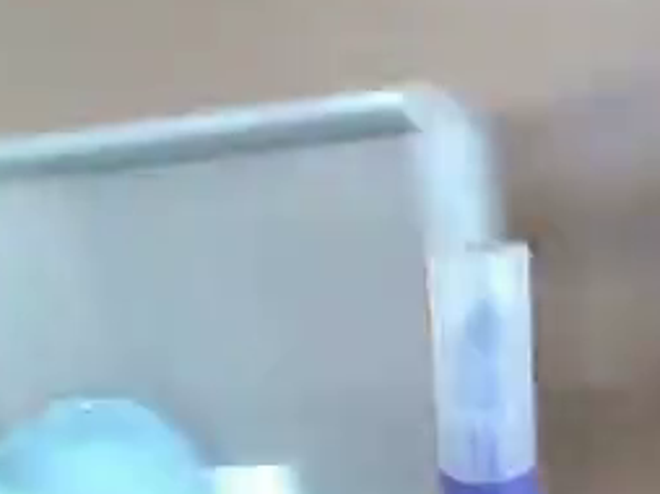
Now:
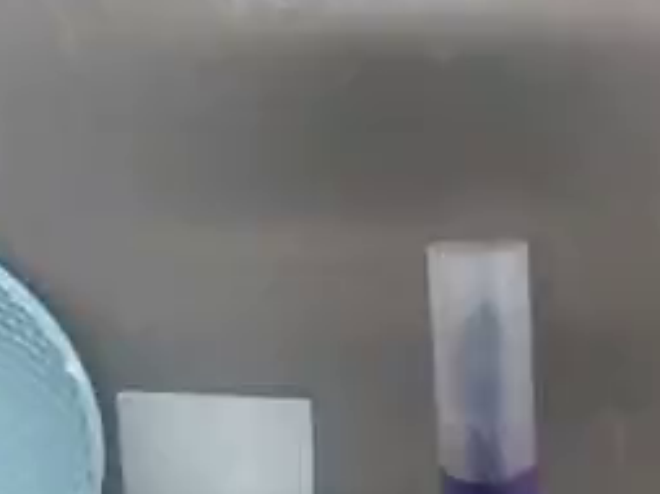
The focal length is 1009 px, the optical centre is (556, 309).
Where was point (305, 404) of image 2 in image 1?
[284, 462]
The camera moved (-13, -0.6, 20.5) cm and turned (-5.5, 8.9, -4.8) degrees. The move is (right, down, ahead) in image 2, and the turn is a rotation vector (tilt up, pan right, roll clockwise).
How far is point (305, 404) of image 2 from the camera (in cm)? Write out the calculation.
Match in image 1: (284, 462)
Lens distortion: small
With the camera's turn undone = (284, 462) rotated by (5.5, -8.9, 4.8) degrees = (102, 339)
Shift in x = 102 − 305 = -203 px
Pixels from centre = 102 − 556 = -454 px
Depth = (focal length × move right − pixels from centre × move ahead) / shift = (1009 × (-13) − (-454) × 20.5) / (-203) = (-13117 − (-9307)) / (-203) = -3810 / (-203) = 18.8 cm
